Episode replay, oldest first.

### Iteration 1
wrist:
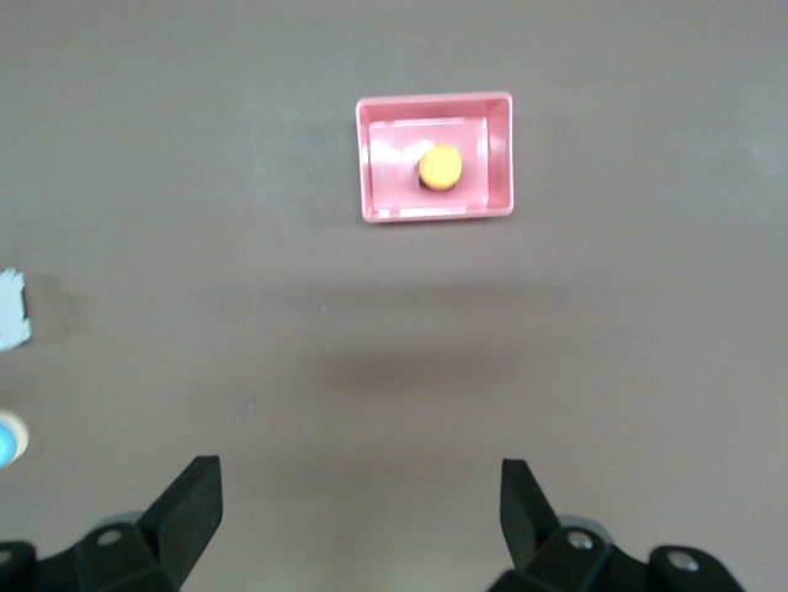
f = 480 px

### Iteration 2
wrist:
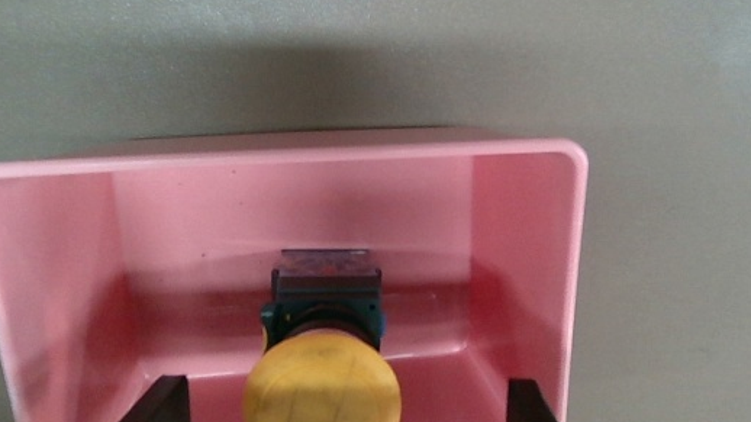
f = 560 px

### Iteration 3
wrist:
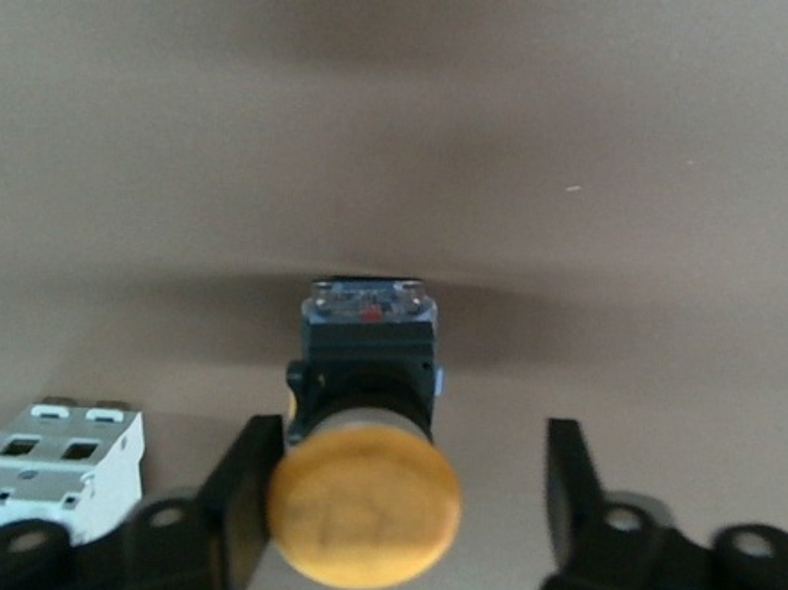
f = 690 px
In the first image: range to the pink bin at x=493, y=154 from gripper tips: 0.406 m.
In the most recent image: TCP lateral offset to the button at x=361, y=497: Left 0.009 m.
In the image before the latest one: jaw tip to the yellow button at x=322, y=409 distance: 0.032 m.
